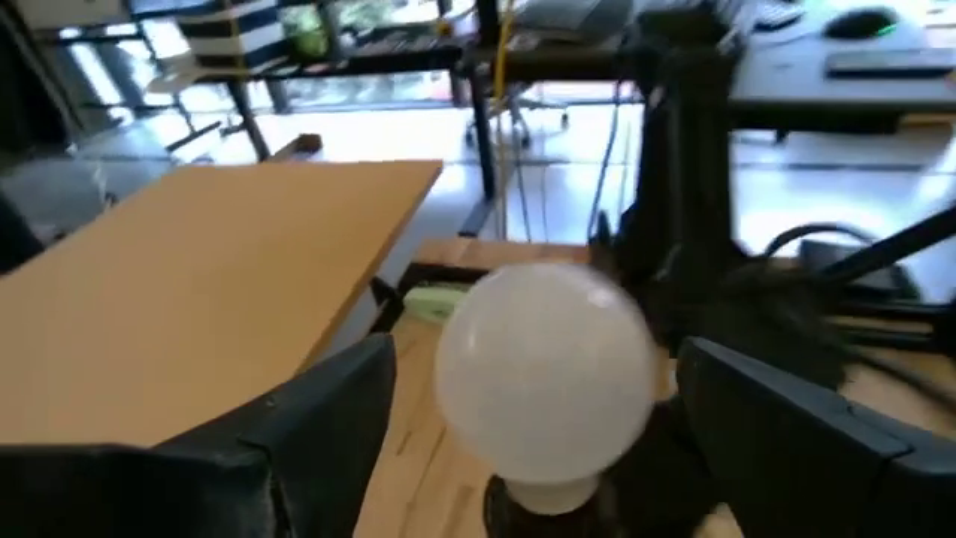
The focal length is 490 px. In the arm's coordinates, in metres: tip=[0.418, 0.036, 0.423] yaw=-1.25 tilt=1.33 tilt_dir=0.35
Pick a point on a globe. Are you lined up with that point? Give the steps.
Globe: pixel (545, 372)
Going straight down, the gripper lands at: (539, 478)
Error right in the image ~ 0.005 m
Error up in the image ~ 0.014 m
Image right, in the arm's axes = (cos(yaw), sin(yaw)) = (cos(-1.25), sin(-1.25)) = (0.315, -0.949)
Image up, in the arm's axes = (-sin(yaw), cos(yaw)) = (0.949, 0.315)
Move = error right * image right + error up * image up = 0.005 * (0.315, -0.949) + 0.014 * (0.949, 0.315) = (0.015, 0.000) m
New position = tip + move = (0.418, 0.036) + (0.015, 0.000) = (0.433, 0.036) m
Length of the move = sqrt(0.015**2 + 0.000**2) = 0.015 m
Lined up (within 0.02 m)? 0.015 < 0.02, so yes
